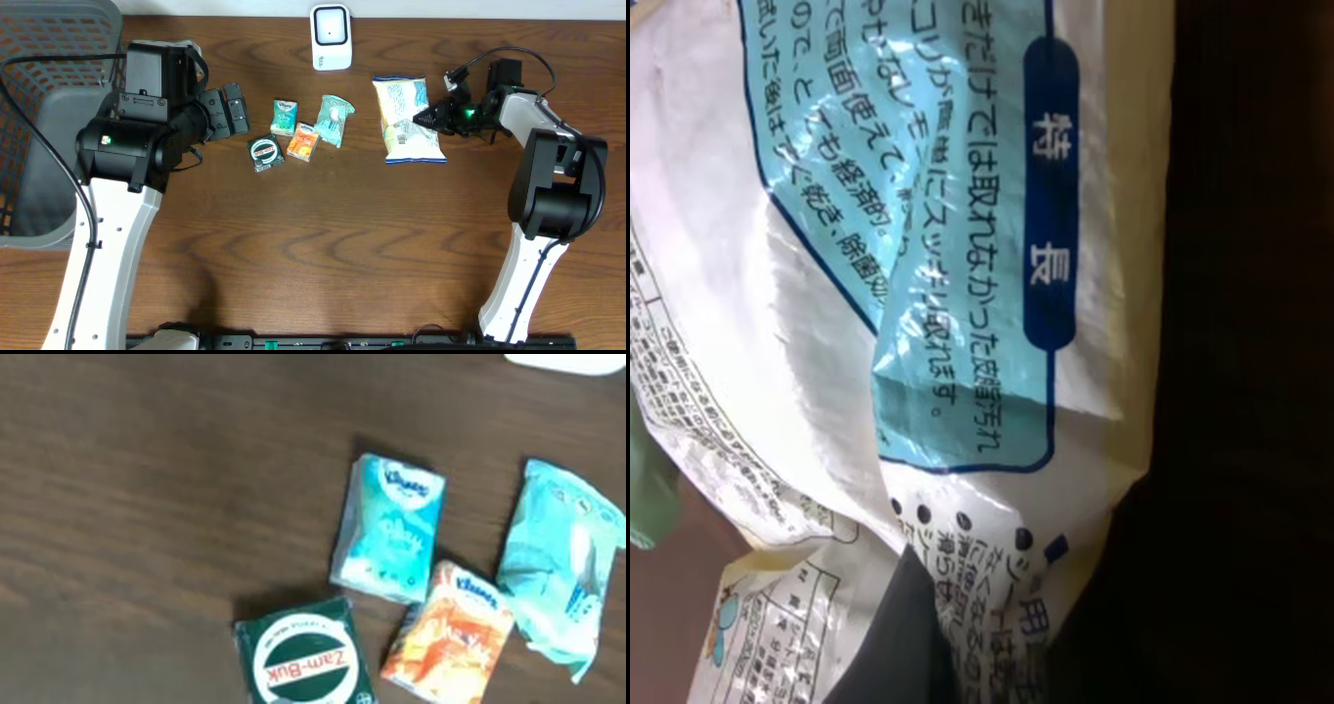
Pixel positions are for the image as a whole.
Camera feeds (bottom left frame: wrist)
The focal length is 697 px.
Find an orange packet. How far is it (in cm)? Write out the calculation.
Location: (447, 639)
Edges: (423, 698), (488, 582)
Span in the image = sqrt((488 - 423)^2 + (698 - 582)^2) = 133 px
Actual span ≈ 7.4 cm
Depth = focal length * actual span / span in the image = 697 * 7.4 / 133 = 38.8 cm
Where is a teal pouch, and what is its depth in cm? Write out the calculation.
Location: (562, 576)
Edges: (503, 550), (604, 588)
Span in the image = sqrt((604 - 503)^2 + (588 - 550)^2) = 108 px
Actual span ≈ 6.1 cm
Depth = focal length * actual span / span in the image = 697 * 6.1 / 108 = 39.4 cm
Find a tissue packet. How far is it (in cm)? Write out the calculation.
Location: (387, 529)
Edges: (374, 596), (402, 464)
Span in the image = sqrt((402 - 374)^2 + (596 - 464)^2) = 135 px
Actual span ≈ 7.6 cm
Depth = focal length * actual span / span in the image = 697 * 7.6 / 135 = 39.2 cm
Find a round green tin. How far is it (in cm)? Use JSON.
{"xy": [308, 666], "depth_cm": 36.3}
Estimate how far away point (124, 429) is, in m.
0.39
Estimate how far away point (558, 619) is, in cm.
38.2
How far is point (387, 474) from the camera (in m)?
0.39
